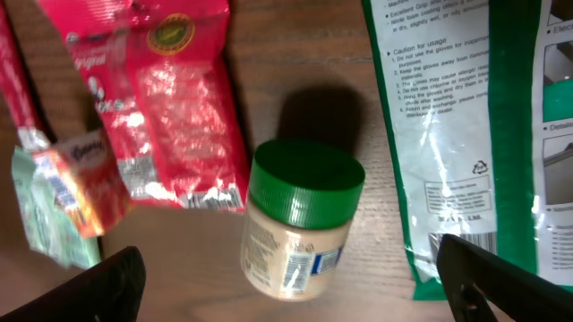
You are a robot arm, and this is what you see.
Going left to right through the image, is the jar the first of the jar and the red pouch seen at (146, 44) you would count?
no
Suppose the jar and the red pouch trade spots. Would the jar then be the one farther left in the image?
yes
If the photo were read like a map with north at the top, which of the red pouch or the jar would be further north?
the red pouch
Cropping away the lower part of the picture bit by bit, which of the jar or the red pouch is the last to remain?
the red pouch
